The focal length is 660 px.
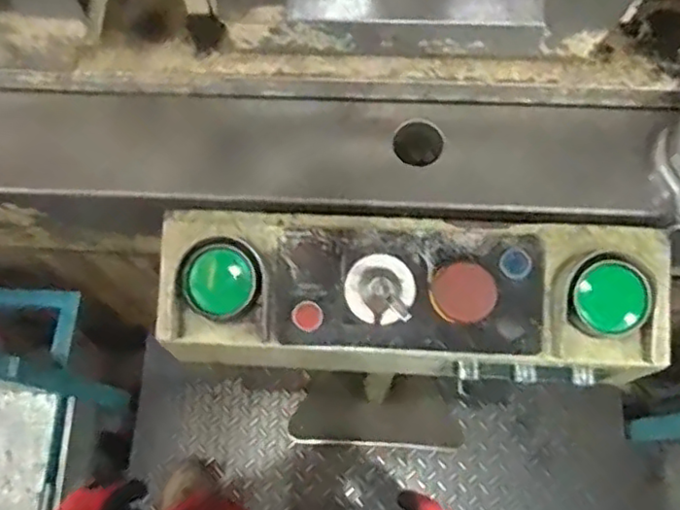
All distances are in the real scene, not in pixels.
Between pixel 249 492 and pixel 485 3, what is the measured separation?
99.8 centimetres

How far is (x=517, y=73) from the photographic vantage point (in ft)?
2.125

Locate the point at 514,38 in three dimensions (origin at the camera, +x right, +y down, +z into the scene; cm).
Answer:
(15.3, -19.1, 58.3)

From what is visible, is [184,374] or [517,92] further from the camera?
[184,374]

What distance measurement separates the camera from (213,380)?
4.282ft

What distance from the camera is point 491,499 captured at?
1.280m

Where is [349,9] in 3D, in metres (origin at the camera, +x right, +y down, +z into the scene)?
(0.008, -0.214, 0.570)

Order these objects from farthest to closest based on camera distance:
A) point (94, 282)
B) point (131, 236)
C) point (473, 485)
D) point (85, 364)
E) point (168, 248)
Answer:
point (85, 364)
point (473, 485)
point (94, 282)
point (131, 236)
point (168, 248)

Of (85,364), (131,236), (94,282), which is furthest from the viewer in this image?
(85,364)

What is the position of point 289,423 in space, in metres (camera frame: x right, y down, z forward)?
(-0.102, 0.334, 1.302)

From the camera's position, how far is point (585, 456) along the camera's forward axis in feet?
4.330

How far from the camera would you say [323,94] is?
26.31 inches

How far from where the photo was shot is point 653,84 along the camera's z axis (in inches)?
25.46

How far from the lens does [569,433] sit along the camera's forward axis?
4.353 feet

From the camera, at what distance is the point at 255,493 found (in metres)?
1.247

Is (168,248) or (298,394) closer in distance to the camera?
(168,248)

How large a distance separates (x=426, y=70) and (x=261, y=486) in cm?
89.9

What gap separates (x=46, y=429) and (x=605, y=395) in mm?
1042

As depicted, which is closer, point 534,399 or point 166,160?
point 166,160

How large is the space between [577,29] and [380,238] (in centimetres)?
25.5

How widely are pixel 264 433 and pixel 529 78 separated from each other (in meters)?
0.892

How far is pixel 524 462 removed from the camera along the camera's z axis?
130.3 centimetres

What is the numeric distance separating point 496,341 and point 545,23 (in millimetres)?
294
